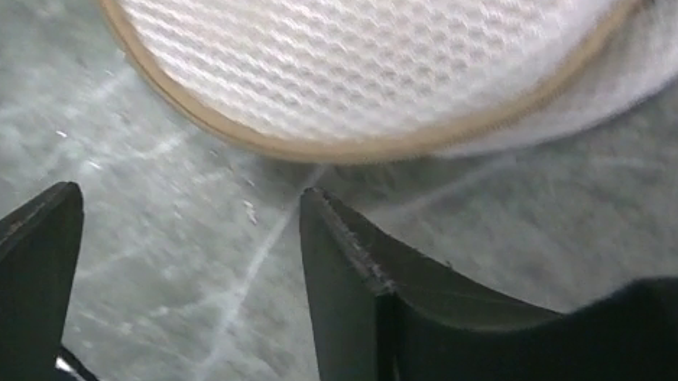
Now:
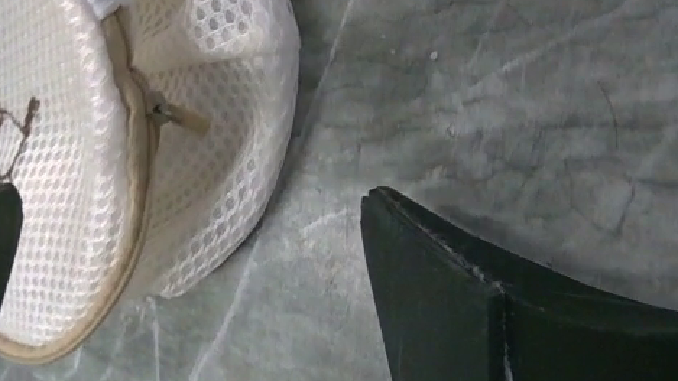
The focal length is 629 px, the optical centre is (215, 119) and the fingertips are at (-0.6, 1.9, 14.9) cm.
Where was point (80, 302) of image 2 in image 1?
[372, 127]
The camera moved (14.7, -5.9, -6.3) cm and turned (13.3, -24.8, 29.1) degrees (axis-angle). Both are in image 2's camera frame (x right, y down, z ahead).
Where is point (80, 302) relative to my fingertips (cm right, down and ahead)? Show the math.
Match in image 1: (372, 127)
Lens distortion: small
Without the rotation = (372, 127) rotated by (-13.3, 24.8, -29.1) degrees = (734, 111)
Parallax in x = 734 − 80 = 654 px
Pixels from centre = 734 − 215 = 519 px
Depth = (focal length × move right − pixels from centre × move ahead) / parallax = (629 × 14.7 − 519 × (-6.3)) / 654 = (9246.3 − (-3269.7)) / 654 = 12516 / 654 = 19.1 cm
Right of the camera = (x − centre x) × depth / focal length = (80 − 215) × 19.1 / 629 = -4.1 cm
Down from the camera = (y − centre y) × depth / focal length = (302 − 119) × 19.1 / 629 = 5.6 cm
From the fingertips = (right, down, depth) − fingertips = (-4.1, 5.6, 19.1) − (-0.6, 1.9, 14.9) = (-3.5, 3.7, 4.2) cm
Between the fingers? no
